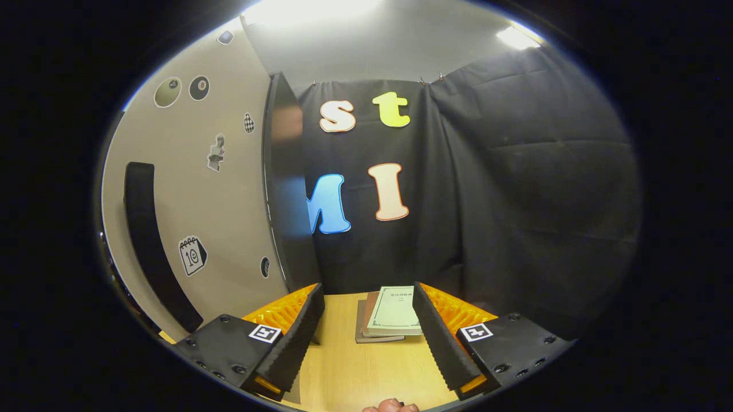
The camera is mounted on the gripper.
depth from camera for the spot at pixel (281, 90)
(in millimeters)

approximately 339 millimeters

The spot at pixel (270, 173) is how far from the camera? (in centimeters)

approximately 32.8 centimeters

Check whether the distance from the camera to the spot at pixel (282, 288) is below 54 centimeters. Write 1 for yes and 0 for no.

1

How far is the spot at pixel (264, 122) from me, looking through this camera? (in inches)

approximately 12.2 inches

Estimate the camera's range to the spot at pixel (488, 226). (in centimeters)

approximately 66.3 centimeters

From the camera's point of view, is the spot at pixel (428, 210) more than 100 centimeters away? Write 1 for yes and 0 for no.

0

